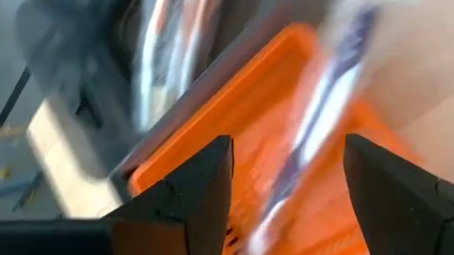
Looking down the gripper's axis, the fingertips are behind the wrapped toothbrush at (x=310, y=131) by 4.3 centimeters.
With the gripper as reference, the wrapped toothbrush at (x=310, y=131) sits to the right.
